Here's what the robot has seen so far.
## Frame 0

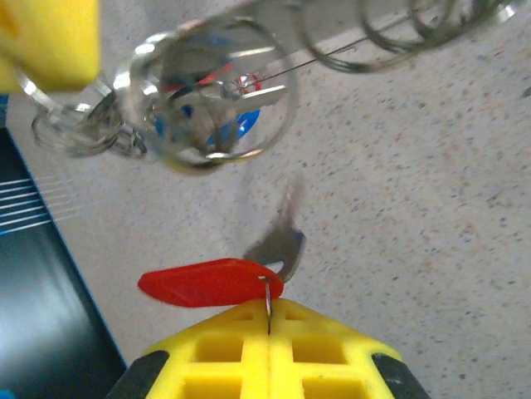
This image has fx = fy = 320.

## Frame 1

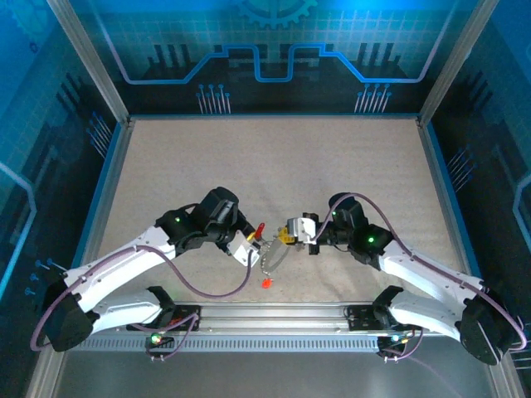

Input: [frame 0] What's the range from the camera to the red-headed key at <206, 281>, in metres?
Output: 0.088 meters
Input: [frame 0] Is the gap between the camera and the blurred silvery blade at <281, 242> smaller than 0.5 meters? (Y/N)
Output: Y
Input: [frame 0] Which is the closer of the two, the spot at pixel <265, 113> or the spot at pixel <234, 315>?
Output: the spot at pixel <234, 315>
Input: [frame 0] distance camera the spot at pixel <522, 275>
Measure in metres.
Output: 0.177 meters
